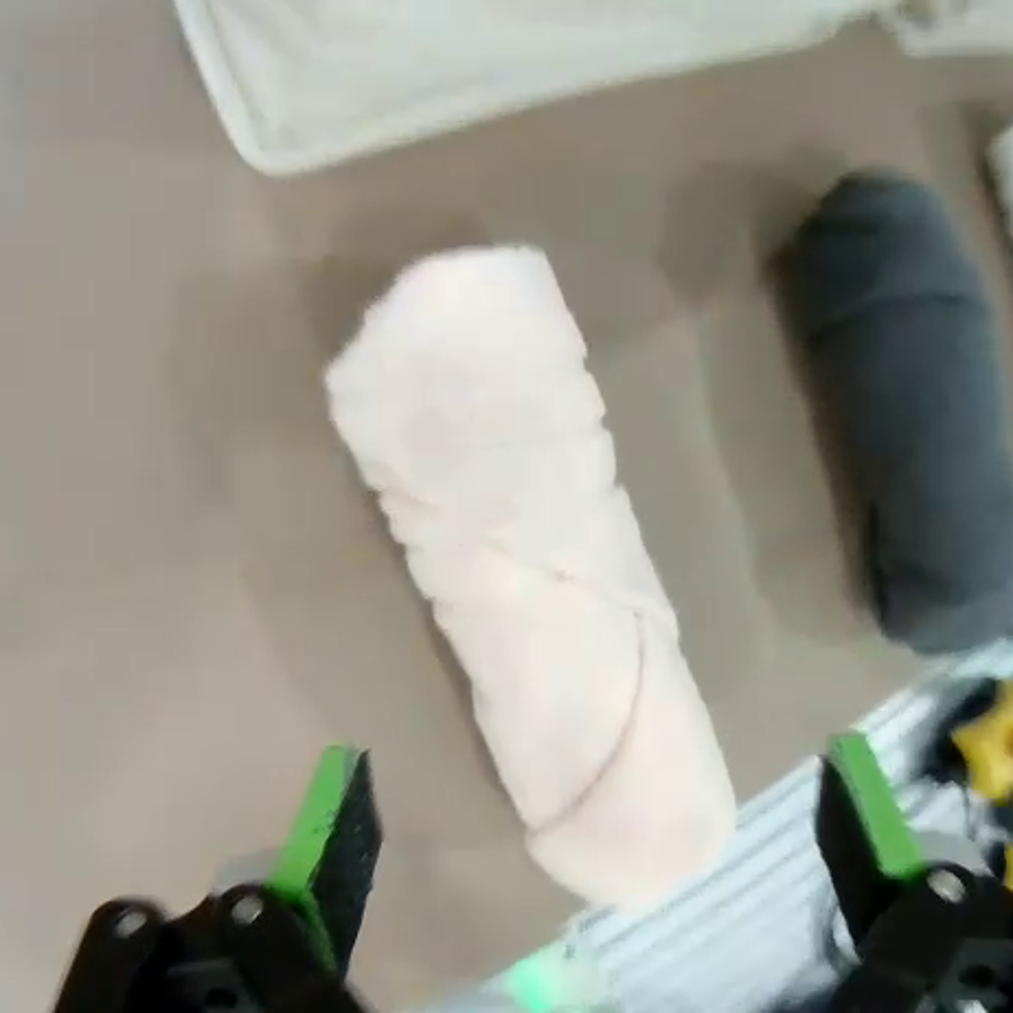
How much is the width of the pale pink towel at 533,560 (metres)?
about 0.07 m
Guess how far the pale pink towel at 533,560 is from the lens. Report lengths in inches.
about 9 in
